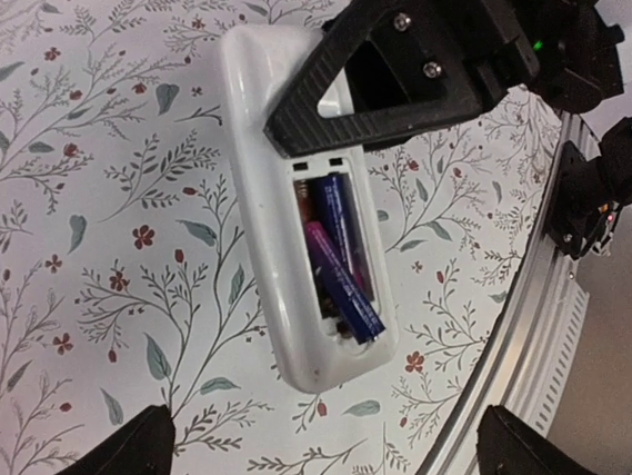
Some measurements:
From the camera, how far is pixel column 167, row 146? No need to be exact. 11 in
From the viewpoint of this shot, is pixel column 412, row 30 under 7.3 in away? yes
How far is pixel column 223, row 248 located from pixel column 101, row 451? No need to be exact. 8 in
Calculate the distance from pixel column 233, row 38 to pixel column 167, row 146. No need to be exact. 7 in
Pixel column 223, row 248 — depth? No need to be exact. 10 in
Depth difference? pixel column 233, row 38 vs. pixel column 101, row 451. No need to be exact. 2 in
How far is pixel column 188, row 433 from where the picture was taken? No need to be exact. 9 in
